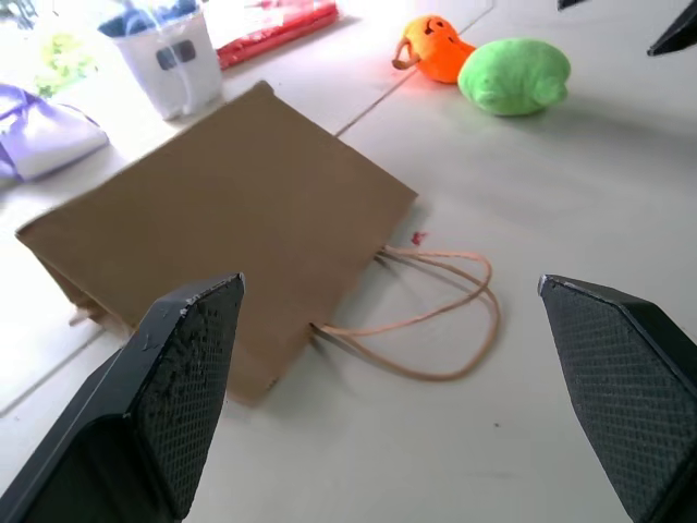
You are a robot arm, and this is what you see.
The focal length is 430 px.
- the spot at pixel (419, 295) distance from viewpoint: 26.6 centimetres
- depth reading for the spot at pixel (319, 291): 26.1 centimetres
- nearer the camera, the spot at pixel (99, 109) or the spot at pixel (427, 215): the spot at pixel (427, 215)
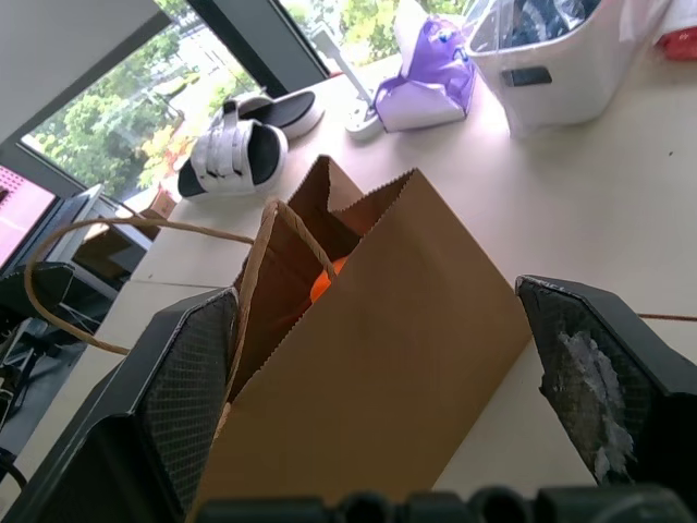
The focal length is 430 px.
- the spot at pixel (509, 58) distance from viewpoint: 31.2 centimetres
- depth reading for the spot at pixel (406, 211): 19.5 centimetres
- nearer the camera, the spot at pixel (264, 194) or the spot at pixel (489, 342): the spot at pixel (489, 342)
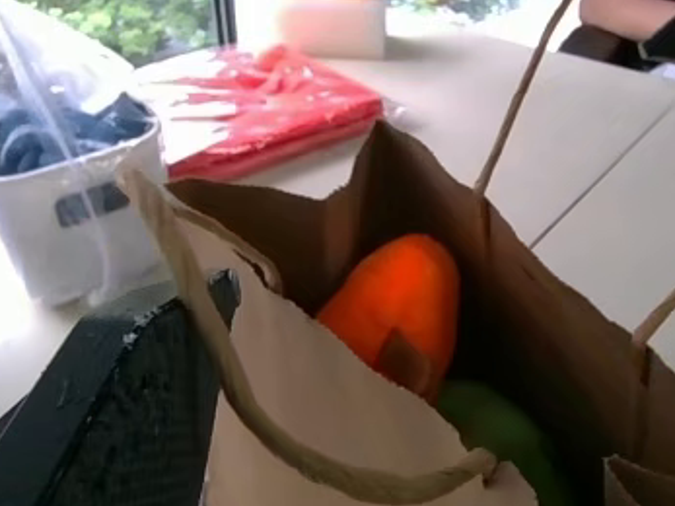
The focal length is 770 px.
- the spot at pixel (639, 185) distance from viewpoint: 53.3 centimetres
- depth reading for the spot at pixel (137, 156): 41.7 centimetres
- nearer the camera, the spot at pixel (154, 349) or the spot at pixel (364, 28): the spot at pixel (154, 349)
